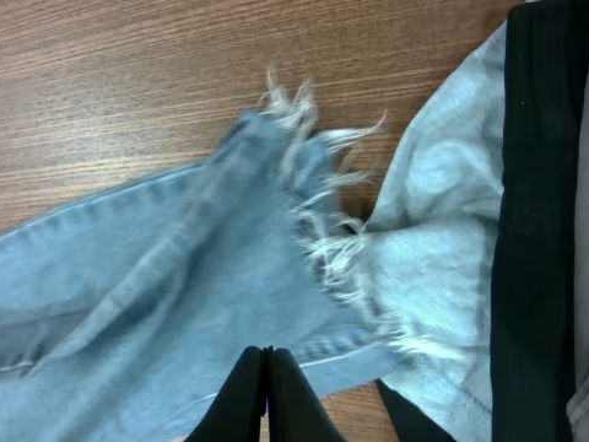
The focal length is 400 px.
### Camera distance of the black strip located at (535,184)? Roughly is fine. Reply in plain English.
About 16cm.

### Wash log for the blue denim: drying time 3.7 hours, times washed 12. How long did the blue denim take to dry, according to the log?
3.7 hours

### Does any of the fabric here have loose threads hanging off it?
Yes, the blue denim has loose white threads along its edge.

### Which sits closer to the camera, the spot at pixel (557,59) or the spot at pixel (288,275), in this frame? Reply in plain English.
That would be the spot at pixel (557,59).

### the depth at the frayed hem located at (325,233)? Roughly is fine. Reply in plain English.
I'd say 19cm.

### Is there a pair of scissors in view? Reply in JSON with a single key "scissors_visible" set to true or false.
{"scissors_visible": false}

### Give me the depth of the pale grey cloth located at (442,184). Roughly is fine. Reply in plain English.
Approximately 17cm.

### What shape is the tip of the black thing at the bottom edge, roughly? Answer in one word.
Triangular

